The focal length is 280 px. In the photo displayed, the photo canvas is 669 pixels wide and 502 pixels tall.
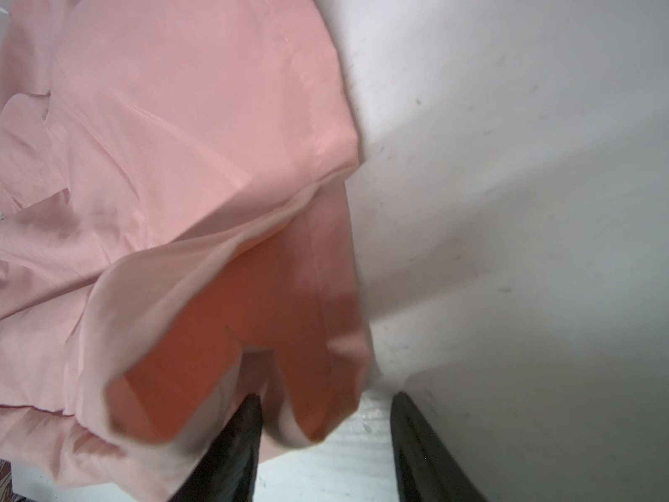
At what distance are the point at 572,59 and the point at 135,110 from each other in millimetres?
207

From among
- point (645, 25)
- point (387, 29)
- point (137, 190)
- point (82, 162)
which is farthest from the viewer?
point (82, 162)

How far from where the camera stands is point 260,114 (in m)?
0.12

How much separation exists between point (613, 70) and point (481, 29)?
0.04 meters

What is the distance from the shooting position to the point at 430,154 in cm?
9.1

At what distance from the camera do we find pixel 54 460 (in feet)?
0.69

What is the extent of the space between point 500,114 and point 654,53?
0.03 metres

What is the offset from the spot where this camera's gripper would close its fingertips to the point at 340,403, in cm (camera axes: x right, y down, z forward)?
(0.6, 0.3, 0.9)

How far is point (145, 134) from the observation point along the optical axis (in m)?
0.17

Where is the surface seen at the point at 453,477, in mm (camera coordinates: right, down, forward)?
(26, 46, 63)

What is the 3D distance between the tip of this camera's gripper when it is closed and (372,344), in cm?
2.6

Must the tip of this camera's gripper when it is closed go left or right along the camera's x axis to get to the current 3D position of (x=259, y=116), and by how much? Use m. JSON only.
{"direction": "left", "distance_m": 0.029}

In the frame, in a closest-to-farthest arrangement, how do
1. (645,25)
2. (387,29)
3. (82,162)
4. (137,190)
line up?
(645,25), (387,29), (137,190), (82,162)

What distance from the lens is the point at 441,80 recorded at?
0.09 meters

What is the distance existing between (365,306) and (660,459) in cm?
7.7

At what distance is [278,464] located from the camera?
130 millimetres

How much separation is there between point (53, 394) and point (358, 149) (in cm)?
28.8

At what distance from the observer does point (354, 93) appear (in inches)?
4.07

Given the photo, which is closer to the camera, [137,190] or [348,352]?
[348,352]

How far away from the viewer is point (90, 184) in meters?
0.21

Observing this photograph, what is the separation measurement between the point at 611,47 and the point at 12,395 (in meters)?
0.42

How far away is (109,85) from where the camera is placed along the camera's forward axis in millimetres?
174

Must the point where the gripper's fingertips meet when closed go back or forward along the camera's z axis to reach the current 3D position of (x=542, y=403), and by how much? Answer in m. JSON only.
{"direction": "back", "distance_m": 0.018}

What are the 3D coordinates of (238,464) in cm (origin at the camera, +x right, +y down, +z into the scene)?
(-2.4, 5.0, 7.1)

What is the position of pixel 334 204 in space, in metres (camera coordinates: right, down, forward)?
(0.000, -0.017, 0.108)

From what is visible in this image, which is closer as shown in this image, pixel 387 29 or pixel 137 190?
pixel 387 29

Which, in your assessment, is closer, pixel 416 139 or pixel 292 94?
pixel 416 139
